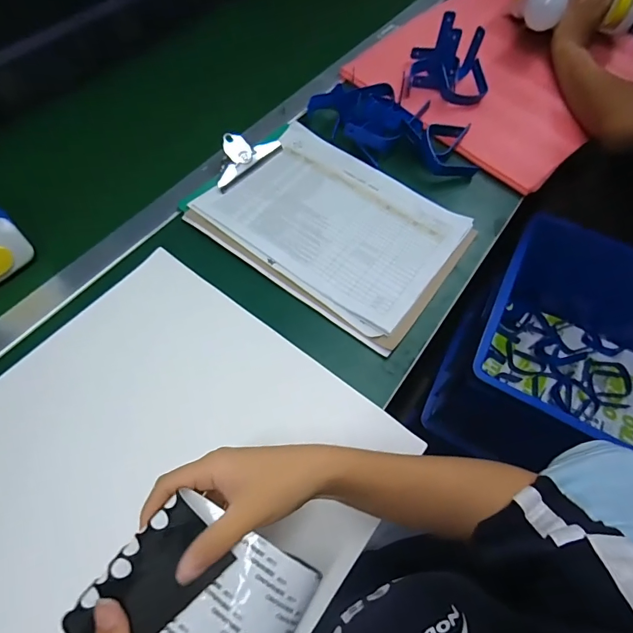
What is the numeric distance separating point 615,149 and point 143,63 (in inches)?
40.78

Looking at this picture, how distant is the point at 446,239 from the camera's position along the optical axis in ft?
1.705

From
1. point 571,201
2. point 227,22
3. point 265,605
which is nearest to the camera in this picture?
point 265,605

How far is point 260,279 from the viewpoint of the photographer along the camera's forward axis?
18.74 inches

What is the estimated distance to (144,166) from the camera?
1.137 m

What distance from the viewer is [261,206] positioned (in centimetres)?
53.2

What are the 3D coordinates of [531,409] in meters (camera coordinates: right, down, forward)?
(0.329, 0.143, 0.615)

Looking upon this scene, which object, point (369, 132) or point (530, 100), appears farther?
point (530, 100)

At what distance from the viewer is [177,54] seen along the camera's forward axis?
1.032 meters

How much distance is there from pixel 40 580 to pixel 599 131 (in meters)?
0.897

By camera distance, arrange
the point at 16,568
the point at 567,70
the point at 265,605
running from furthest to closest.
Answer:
the point at 567,70
the point at 16,568
the point at 265,605

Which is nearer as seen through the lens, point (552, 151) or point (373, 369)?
point (373, 369)

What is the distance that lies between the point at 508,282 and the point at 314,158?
0.412 metres

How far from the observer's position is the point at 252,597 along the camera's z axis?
252 mm

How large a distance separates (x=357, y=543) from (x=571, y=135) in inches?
26.53

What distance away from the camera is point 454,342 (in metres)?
0.957

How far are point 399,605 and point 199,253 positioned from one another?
1.316 feet

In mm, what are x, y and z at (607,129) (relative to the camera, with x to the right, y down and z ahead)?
(417, -266, 597)

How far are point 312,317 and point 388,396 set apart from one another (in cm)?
12.2

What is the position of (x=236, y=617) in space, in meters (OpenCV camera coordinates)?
(-0.050, 0.191, 0.247)

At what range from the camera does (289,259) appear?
1.612ft

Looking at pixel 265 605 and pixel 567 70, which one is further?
pixel 567 70

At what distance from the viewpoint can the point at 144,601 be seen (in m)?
0.247
